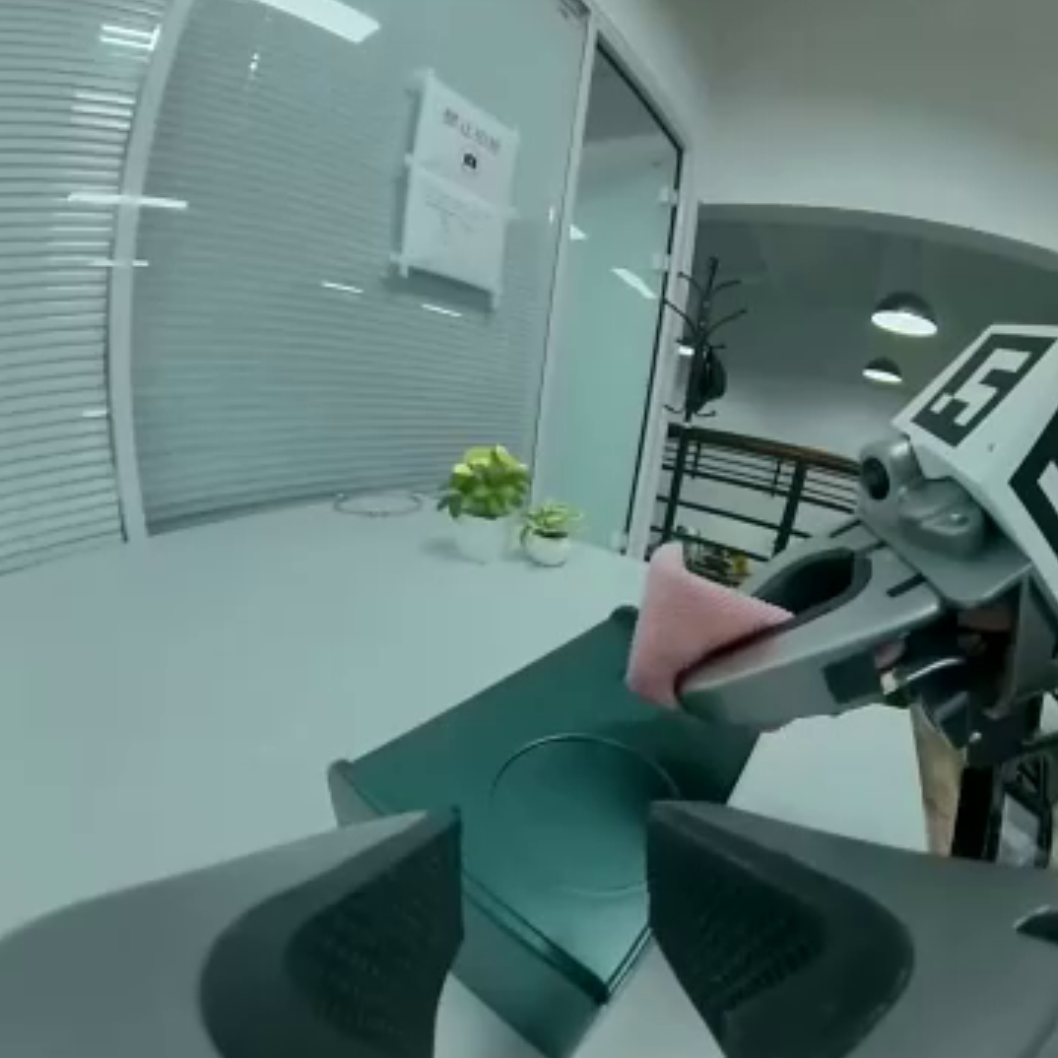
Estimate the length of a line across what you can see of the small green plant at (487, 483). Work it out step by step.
Real size ≈ 10.7 cm
Endpoints: (447, 483), (527, 483)
Size in the image = 527 - 447 = 80 px
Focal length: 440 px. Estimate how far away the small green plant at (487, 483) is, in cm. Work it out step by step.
Depth = focal length * real size / size in the image = 440 * 10.7 / 80 = 58.9 cm
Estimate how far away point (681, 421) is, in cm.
204.7
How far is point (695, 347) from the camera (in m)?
1.785
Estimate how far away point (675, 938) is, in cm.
8.0
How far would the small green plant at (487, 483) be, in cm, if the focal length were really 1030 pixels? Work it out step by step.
Depth = focal length * real size / size in the image = 1030 * 10.7 / 80 = 137.8 cm
